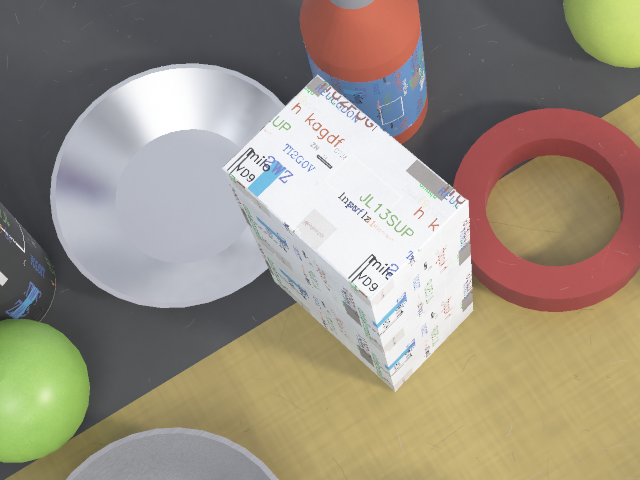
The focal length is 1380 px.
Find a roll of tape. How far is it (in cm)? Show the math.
Pixel: (564, 141)
Edges: (546, 108), (546, 311)
Apparent span = 311 - 108 = 203 px
Real span ~ 11.6 cm
Depth = focal length * real span / apparent span = 1380 * 11.6 / 203 = 78.9 cm
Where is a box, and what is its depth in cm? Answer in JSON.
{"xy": [357, 230], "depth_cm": 61.5}
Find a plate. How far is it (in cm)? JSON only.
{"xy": [161, 186], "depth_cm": 81.5}
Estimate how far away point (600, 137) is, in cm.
77.1
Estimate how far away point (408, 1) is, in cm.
71.4
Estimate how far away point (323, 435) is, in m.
0.756
